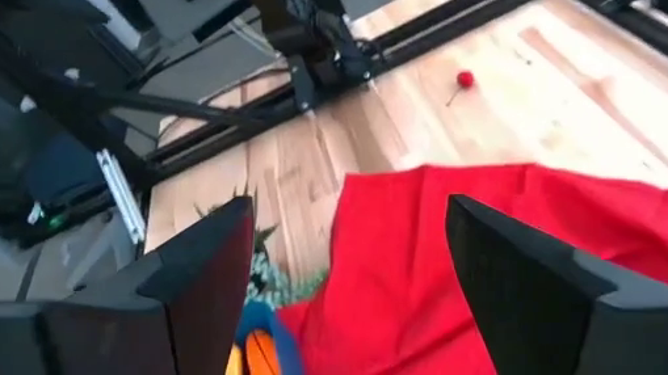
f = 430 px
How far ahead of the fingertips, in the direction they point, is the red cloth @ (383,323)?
about 9.1 inches
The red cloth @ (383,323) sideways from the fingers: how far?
right 2.2 inches
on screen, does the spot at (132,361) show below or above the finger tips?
below
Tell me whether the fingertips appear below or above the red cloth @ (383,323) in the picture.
above
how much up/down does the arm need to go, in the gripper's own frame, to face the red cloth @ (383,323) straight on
down 10.2 inches
